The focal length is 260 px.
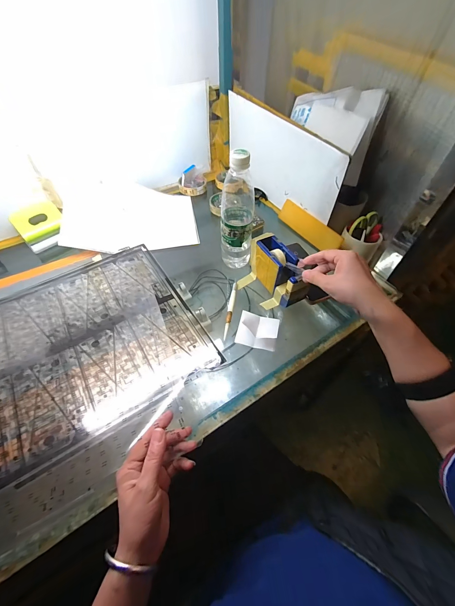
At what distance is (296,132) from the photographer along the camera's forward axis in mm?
547

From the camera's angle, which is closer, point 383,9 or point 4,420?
point 4,420

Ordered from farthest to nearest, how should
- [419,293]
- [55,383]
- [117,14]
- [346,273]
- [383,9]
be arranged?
[419,293] > [117,14] > [383,9] > [55,383] > [346,273]

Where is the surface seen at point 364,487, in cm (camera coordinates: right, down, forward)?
(52.9, 71.7, 99.9)

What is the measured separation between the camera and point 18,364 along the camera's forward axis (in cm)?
43.1

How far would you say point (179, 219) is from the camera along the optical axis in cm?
67.6

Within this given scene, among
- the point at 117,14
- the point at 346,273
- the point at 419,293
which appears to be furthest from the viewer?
the point at 419,293

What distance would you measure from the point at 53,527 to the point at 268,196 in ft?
2.564

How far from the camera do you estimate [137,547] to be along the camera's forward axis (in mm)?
261

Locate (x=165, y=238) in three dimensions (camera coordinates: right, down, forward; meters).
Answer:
(-0.155, -0.162, 0.641)

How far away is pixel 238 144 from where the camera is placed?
2.474ft

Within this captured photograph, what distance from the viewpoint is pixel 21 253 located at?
67.9 cm

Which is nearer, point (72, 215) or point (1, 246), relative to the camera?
point (72, 215)

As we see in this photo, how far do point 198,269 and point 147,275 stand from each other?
315 mm

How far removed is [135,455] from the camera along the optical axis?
30.9cm

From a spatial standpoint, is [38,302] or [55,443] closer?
[55,443]

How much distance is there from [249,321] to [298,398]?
0.866m

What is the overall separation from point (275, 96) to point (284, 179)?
355 millimetres

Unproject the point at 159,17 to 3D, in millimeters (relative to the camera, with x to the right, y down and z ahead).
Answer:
(-155, -654, 590)

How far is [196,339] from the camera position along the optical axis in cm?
46.0

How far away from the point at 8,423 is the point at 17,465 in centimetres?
6.6

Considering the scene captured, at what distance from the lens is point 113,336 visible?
46.2 centimetres

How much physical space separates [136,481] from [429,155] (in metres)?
0.687
